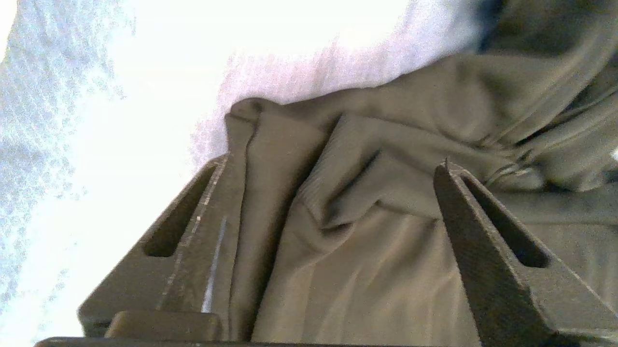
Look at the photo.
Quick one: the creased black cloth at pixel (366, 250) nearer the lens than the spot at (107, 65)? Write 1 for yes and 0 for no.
0
